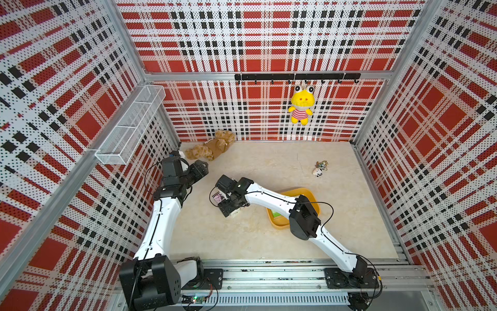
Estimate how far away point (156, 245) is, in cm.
43.0
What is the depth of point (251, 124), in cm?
120.3
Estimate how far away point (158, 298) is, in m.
0.404
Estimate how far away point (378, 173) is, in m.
1.067
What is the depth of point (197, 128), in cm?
120.9
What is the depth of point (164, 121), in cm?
108.8
